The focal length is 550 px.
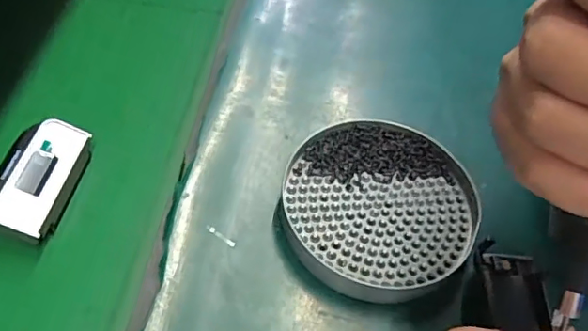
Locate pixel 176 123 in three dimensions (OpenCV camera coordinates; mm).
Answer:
(-79, -28, 369)

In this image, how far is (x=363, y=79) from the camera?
40.8cm

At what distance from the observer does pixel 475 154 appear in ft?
1.229

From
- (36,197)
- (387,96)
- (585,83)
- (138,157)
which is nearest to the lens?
(585,83)

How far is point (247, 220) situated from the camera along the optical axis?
325 millimetres

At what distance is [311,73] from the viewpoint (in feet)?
1.322

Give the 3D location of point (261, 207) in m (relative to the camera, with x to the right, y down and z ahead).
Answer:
(-0.019, 0.025, 0.331)

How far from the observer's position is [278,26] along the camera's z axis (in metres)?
0.425

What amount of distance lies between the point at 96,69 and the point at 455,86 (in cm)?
26.4

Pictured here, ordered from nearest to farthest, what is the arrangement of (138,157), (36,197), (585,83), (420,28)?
(585,83)
(36,197)
(138,157)
(420,28)

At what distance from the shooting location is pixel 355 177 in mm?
338

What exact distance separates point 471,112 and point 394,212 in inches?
4.67

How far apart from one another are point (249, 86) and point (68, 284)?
0.175 m

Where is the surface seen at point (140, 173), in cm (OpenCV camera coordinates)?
(-9.7, 0.5, 34.7)

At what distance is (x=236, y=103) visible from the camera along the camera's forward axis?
376 mm

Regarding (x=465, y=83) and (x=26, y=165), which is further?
(x=465, y=83)

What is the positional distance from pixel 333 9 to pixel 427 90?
4.15 inches

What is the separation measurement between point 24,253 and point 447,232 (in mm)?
242

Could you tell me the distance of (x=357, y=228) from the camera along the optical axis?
1.044 ft

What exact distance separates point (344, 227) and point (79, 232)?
0.154 m

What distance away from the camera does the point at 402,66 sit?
42.3 cm

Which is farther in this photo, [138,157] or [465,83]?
[465,83]

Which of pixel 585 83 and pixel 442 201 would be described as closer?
pixel 585 83
